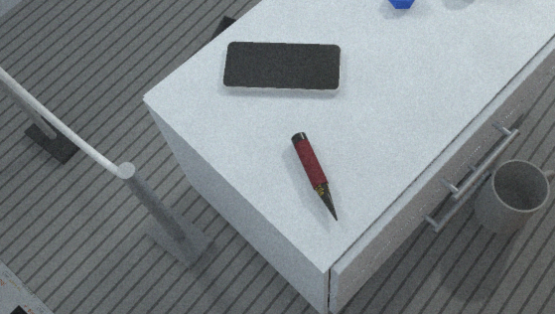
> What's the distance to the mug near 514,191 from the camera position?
Estimated at 0.916 meters.
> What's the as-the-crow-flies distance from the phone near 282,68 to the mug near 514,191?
My estimate is 0.469 meters.
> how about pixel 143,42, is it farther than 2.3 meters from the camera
No.
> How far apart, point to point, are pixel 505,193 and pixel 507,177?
0.043 meters
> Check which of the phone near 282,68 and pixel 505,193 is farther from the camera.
Farther: pixel 505,193
